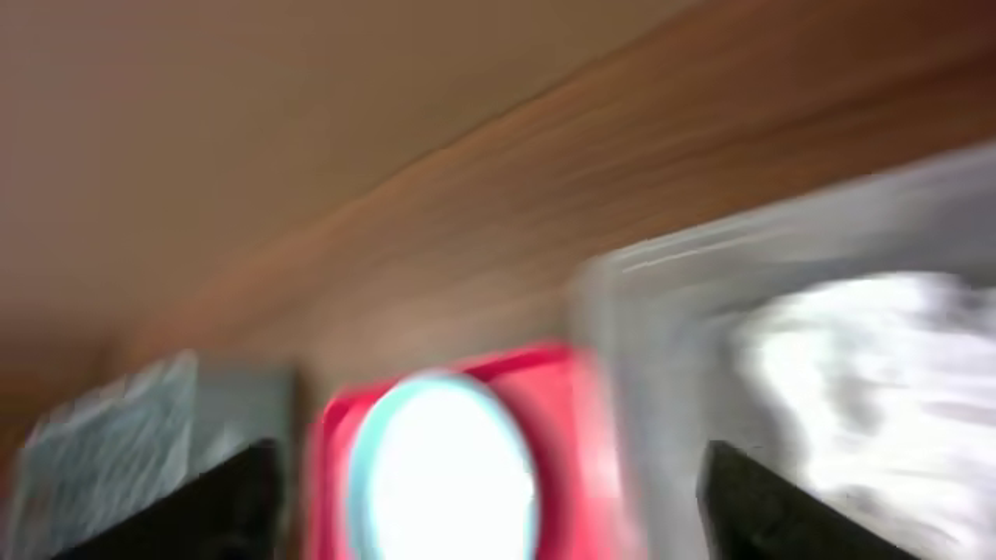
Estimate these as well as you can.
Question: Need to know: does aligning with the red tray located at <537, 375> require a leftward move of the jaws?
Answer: No.

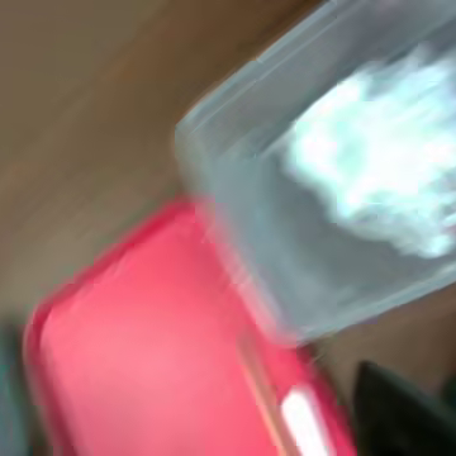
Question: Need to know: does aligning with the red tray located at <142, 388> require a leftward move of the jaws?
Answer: Yes.

